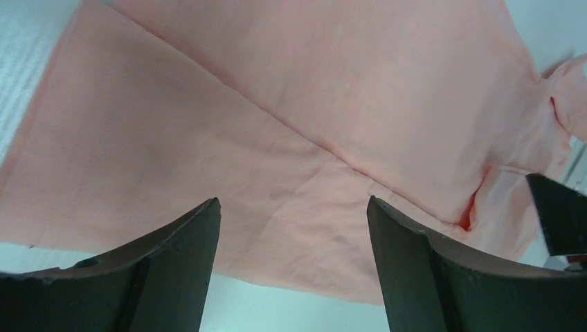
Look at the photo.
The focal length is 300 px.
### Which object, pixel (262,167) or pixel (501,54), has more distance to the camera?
I think pixel (501,54).

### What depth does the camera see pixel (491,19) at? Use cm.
Somewhere near 28 centimeters.

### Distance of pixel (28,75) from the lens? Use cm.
Maybe 13 centimeters.

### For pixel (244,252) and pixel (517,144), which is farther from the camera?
Pixel (517,144) is deeper.

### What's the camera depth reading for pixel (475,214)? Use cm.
The camera is 39 centimeters from pixel (475,214).

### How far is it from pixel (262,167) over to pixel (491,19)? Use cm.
26 centimeters

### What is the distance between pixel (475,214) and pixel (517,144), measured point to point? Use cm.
Straight line: 11 centimeters.

